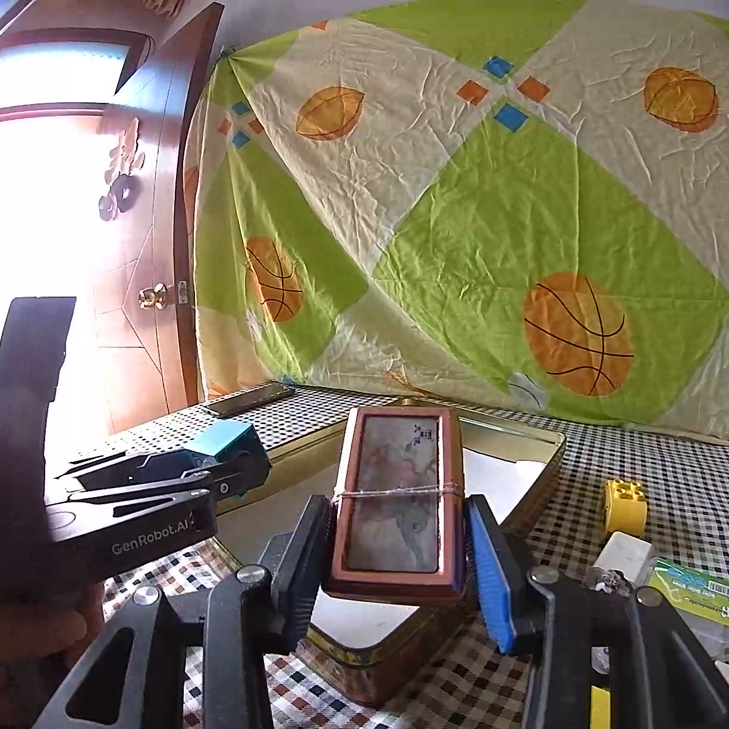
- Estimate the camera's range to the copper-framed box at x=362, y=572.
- ~9.7cm
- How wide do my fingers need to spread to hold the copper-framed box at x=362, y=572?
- ~4.0cm
